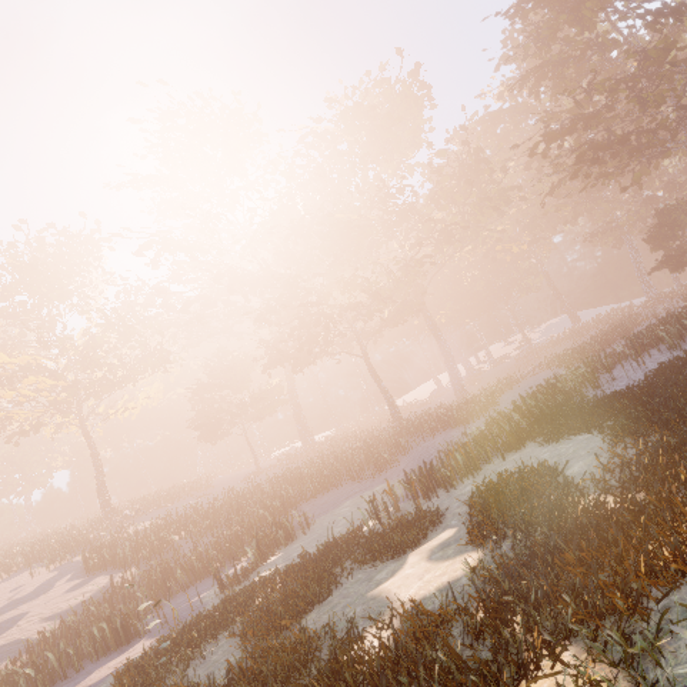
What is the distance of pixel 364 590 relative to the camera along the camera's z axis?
9.96 metres

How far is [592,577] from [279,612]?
25.3 ft

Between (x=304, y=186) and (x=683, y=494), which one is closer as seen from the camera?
(x=683, y=494)

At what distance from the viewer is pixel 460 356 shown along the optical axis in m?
72.6

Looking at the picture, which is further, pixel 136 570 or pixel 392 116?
pixel 392 116

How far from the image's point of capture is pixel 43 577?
32025 mm

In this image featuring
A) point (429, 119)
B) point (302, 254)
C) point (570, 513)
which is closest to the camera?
point (570, 513)

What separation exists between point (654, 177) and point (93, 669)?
195 feet

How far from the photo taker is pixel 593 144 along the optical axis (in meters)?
25.4

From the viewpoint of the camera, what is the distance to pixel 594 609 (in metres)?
5.09

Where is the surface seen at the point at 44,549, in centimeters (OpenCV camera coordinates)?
(-2346, 1618, 3948)

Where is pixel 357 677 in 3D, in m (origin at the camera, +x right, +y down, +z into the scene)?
(0.24, 4.76, 6.80)

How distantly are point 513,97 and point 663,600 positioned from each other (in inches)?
2115

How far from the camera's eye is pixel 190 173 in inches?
1996

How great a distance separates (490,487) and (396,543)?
2704mm

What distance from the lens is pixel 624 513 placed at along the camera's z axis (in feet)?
20.3

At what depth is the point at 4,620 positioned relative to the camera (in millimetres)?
25930

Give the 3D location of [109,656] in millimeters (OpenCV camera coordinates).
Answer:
(-7822, 10529, 16817)

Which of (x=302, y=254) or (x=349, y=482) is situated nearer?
(x=349, y=482)

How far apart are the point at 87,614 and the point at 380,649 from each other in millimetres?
20406

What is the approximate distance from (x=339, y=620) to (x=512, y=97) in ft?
174

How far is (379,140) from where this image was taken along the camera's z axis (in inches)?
1843

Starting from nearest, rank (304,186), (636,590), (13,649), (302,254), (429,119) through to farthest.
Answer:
1. (636,590)
2. (13,649)
3. (302,254)
4. (304,186)
5. (429,119)
